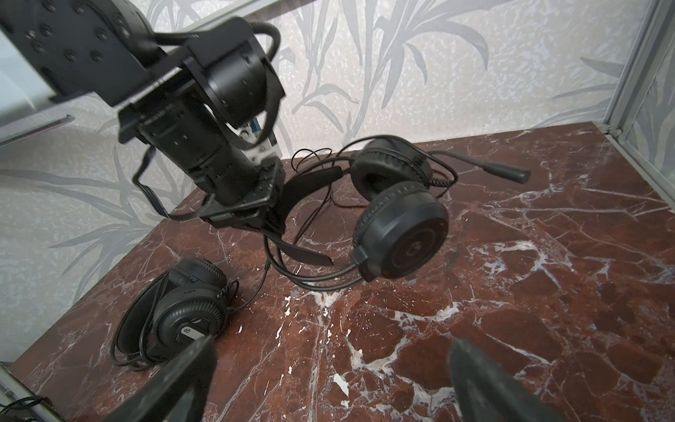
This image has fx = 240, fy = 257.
Input: If the camera were level and pointing due north, would the headphones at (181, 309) be toward the east or west?
Output: west
Input: To move the view from the headphones over to the earcup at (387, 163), should the frame pan right or left?
Output: right
